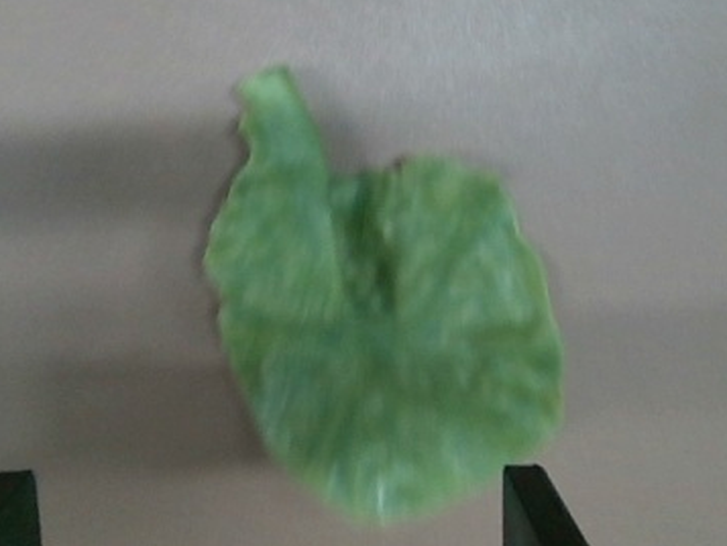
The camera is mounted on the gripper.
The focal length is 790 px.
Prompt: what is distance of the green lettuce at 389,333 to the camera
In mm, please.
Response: Roughly 241mm from the viewpoint.

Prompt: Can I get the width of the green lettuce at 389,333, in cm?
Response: About 9.7cm across.

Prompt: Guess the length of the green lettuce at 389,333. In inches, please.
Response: I'd say 5.6in.

